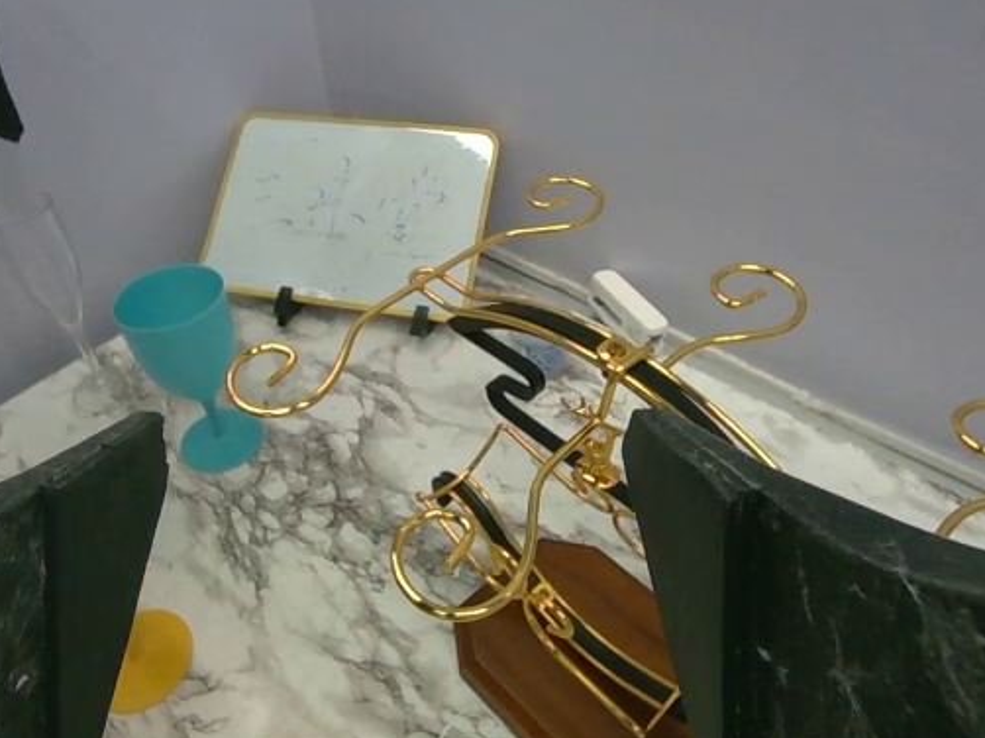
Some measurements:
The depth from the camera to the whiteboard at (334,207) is 82.1 centimetres.
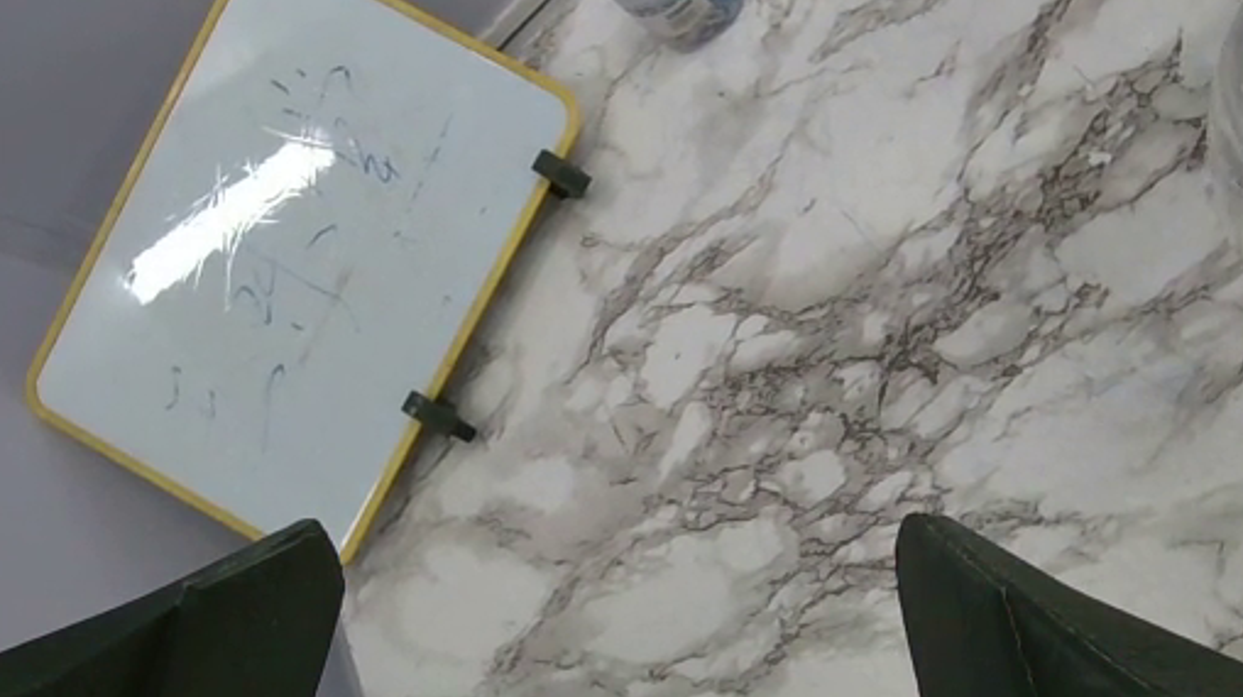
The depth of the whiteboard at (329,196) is 52.3 centimetres.
